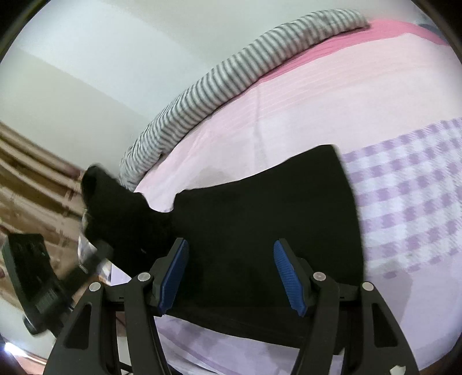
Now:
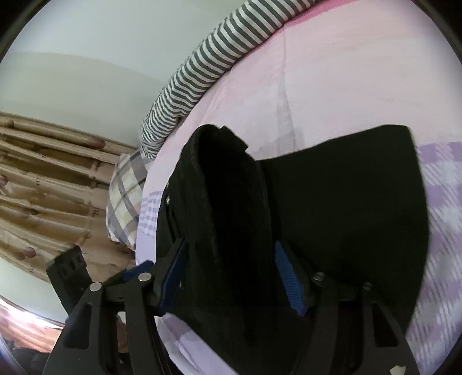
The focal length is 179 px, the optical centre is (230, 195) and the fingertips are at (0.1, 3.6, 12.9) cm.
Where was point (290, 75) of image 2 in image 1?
[263, 121]
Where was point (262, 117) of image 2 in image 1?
[242, 151]
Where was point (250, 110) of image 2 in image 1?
[232, 147]
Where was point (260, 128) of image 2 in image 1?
[241, 160]
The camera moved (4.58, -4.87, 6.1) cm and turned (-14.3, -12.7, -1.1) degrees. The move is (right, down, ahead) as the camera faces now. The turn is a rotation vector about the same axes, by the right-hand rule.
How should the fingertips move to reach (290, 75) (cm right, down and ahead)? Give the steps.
Match in image 1: (263, 121)
Lens distortion: too large to triangulate
Estimated depth ~ 16.2 cm
Right of the camera ~ 6.9 cm
Down from the camera ~ -13.8 cm
From the fingertips = (right, down, depth) - fingertips = (6.9, -13.8, 16.2) - (0.1, 3.6, 12.9) = (6.8, -17.4, 3.3) cm
Is that point where the fingertips would close? no
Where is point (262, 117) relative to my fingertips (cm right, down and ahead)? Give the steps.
Match in image 1: (242, 151)
Lens distortion: too large to triangulate
Estimated depth ~ 18.7 cm
Right of the camera ~ 3.7 cm
Down from the camera ~ -8.9 cm
From the fingertips = (right, down, depth) - fingertips = (3.7, -8.9, 18.7) - (0.1, 3.6, 12.9) = (3.6, -12.5, 5.8) cm
Is that point where the fingertips would close? no
